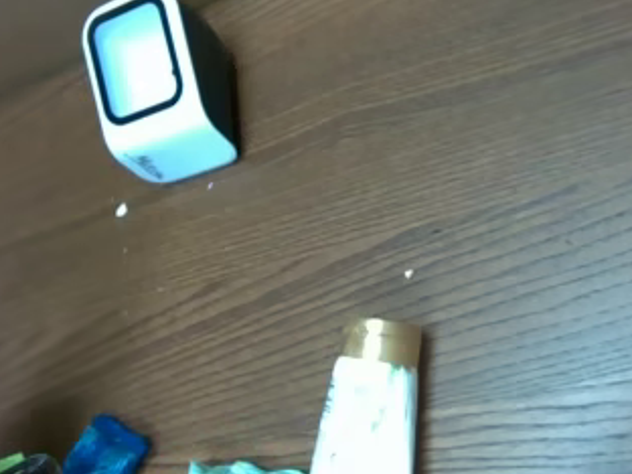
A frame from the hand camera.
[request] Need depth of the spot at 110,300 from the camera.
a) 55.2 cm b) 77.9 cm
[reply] a
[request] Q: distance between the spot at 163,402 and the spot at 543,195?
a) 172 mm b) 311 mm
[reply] b
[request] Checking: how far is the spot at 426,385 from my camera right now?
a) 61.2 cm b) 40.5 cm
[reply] b
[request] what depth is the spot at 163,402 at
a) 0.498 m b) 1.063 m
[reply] a
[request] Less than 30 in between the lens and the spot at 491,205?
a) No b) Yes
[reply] b
